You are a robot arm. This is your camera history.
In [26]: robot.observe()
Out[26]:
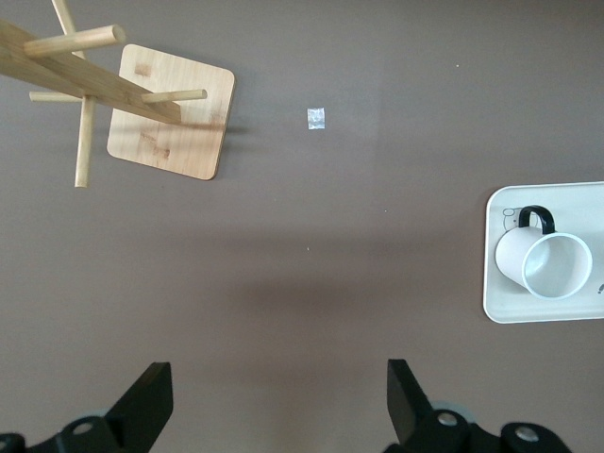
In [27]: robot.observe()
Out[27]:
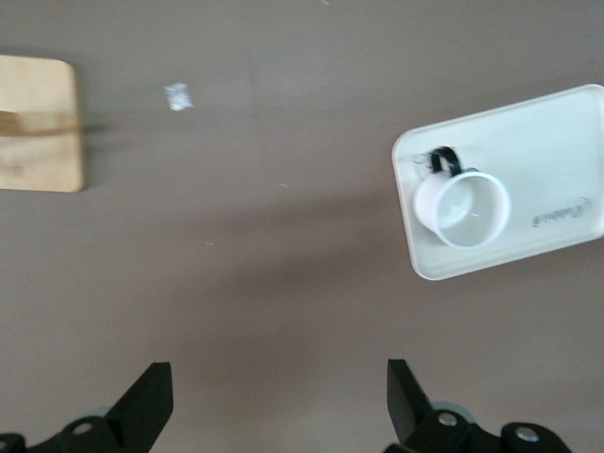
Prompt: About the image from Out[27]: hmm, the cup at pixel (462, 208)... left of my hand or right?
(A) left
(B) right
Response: (B) right

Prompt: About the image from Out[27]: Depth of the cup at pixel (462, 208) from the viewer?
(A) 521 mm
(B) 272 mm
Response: (A) 521 mm

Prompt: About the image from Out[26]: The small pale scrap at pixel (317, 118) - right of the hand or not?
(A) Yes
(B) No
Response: (A) Yes

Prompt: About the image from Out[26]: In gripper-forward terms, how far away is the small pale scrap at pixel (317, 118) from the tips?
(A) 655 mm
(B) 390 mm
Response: (B) 390 mm

